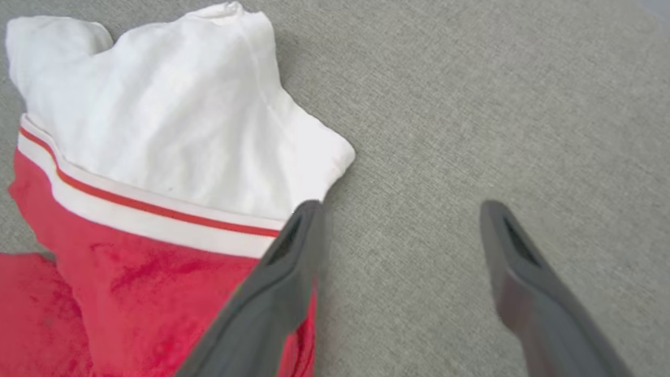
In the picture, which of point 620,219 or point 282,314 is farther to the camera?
point 620,219

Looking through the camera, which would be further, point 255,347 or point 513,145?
point 513,145

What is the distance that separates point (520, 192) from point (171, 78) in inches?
6.99

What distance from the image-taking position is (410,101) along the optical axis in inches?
8.56

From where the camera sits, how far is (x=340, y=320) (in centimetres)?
19.9

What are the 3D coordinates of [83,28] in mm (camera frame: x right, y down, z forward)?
(-134, -86, 229)

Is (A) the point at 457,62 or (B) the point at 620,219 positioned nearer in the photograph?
(B) the point at 620,219

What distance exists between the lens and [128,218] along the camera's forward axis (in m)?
0.172

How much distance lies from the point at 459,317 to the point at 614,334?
0.078 m

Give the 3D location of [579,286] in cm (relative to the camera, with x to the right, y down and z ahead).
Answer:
(12.2, 4.9, 18.2)

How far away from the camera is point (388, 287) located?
0.650 ft

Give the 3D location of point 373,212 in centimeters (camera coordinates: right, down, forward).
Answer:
(2.0, 1.2, 20.7)

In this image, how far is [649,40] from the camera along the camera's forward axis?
21.3cm

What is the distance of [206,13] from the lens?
0.713 ft

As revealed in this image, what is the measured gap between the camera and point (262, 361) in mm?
73

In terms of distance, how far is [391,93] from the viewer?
22.0 centimetres

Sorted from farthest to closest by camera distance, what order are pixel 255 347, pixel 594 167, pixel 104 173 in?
pixel 594 167 → pixel 104 173 → pixel 255 347

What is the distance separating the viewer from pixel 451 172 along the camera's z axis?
0.672 ft

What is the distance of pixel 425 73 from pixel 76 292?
0.658ft

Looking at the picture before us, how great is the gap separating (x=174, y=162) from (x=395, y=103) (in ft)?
0.375

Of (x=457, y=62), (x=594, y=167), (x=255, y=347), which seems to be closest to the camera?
(x=255, y=347)

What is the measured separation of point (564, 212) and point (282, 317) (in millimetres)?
171

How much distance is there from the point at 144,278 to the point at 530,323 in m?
0.151
